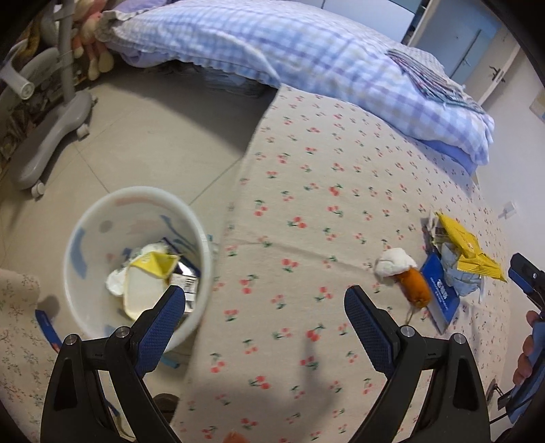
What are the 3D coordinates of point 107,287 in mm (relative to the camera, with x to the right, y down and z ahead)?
(-231, 82, 231)

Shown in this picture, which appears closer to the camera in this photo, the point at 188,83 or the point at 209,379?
the point at 209,379

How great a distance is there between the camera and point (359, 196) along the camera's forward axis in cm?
23.1

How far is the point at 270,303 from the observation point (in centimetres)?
17.4

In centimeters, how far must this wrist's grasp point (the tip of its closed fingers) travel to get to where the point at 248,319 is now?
5.7

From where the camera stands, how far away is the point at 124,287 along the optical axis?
0.232 meters

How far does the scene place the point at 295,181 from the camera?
229 mm

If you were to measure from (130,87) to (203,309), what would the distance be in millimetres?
1160

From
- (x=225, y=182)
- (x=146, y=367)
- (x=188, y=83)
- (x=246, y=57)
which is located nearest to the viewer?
(x=146, y=367)

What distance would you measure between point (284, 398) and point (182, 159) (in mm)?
639

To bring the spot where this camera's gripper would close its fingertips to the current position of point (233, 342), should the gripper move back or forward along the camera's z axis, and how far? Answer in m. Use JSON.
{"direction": "forward", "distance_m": 0.027}

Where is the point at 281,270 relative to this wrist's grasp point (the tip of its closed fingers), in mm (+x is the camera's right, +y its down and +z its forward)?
(13, 2, 56)

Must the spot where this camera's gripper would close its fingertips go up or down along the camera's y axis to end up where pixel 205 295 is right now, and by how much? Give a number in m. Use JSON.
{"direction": "down", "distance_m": 0.024}

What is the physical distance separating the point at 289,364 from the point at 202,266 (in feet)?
0.395

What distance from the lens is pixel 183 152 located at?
59.3 cm

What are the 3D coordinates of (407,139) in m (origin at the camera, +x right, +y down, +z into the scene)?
(0.273, -0.177, 0.312)

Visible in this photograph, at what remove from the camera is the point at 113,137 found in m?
0.577

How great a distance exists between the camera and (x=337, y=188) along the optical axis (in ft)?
0.754

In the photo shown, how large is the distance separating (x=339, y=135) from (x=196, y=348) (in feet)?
1.036

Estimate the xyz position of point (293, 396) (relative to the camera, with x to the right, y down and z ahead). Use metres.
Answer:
(0.023, 0.145, 0.139)

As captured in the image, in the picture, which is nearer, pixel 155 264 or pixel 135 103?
pixel 155 264

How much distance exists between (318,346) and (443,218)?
0.753 feet

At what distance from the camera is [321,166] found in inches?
9.50

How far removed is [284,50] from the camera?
0.346m

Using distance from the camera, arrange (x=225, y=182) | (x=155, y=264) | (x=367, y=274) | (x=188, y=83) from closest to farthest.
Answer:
(x=367, y=274) < (x=155, y=264) < (x=225, y=182) < (x=188, y=83)

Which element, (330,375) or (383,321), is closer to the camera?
(383,321)

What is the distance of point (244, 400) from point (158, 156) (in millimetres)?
663
